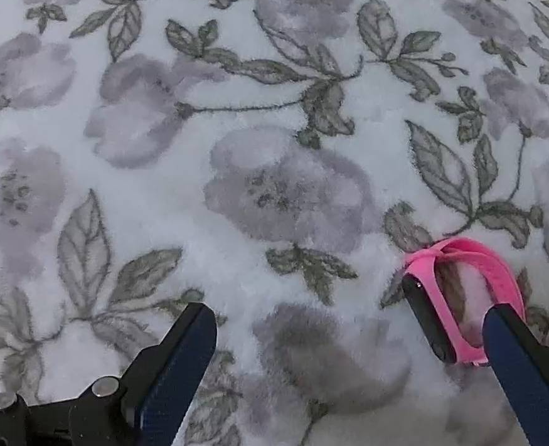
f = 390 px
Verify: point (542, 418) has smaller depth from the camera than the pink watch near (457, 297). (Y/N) Y.
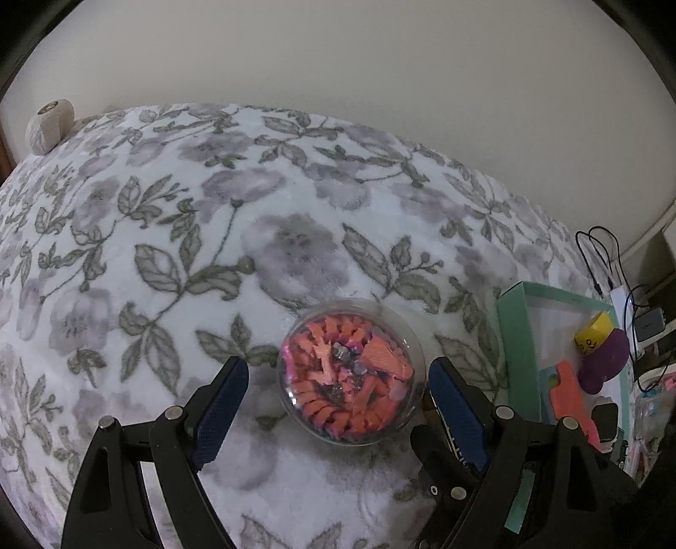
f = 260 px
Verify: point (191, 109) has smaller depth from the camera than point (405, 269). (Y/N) N.
